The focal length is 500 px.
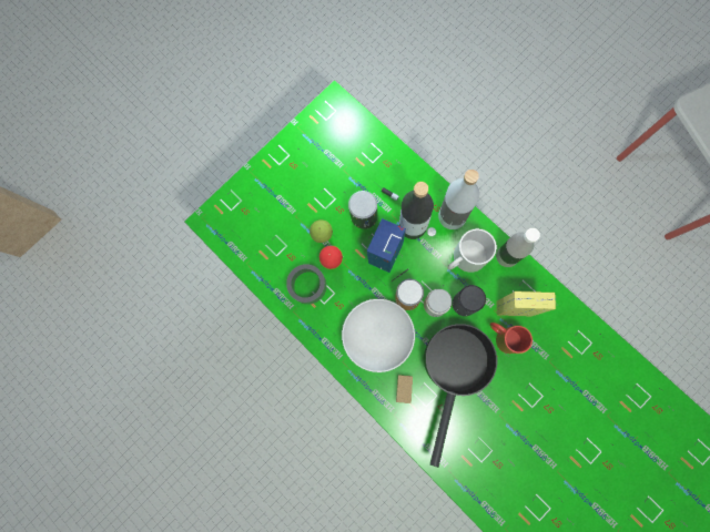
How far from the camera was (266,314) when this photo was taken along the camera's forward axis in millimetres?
2088

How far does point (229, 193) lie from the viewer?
4.630ft

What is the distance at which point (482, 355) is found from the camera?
128.6 cm

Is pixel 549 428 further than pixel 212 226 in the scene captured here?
No

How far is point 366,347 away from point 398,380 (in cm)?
11.9

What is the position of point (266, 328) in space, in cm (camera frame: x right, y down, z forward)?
(-36.6, 26.0, 207.7)

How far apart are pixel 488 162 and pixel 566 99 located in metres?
0.451

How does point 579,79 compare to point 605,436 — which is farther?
point 579,79

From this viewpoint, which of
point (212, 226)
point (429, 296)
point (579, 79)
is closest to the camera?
point (429, 296)

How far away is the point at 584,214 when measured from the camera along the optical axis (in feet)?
6.865

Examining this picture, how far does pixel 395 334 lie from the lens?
51.43 inches

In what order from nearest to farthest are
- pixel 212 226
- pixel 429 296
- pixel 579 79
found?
pixel 429 296, pixel 212 226, pixel 579 79

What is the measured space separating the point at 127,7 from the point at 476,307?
2277 mm

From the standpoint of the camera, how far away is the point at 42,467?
2022mm

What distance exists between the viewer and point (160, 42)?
2358 millimetres

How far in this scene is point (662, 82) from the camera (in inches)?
85.91

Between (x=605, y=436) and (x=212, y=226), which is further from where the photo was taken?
(x=212, y=226)

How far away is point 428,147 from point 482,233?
1.023m

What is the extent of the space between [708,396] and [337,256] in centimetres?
162.9

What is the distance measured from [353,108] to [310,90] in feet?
3.016

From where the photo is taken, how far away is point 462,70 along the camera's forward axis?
2246 millimetres

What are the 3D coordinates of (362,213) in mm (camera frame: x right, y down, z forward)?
(18, -133, 1264)

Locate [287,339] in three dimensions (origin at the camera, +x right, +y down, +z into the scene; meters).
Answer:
(-0.277, 0.304, 2.063)
